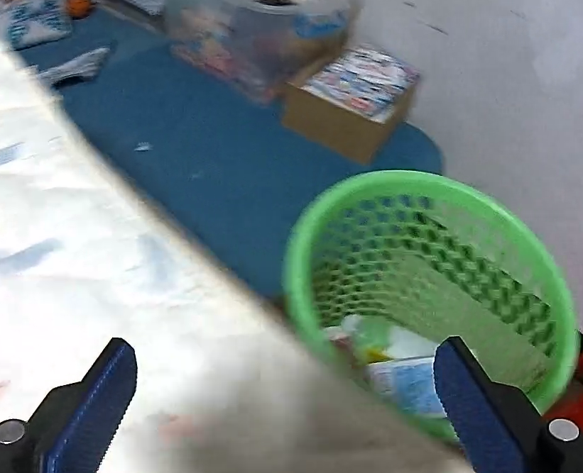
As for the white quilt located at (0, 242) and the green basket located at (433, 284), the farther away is the green basket.
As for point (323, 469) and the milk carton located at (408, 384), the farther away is the milk carton located at (408, 384).
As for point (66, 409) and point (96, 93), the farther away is point (96, 93).
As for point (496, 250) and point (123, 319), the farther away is point (496, 250).
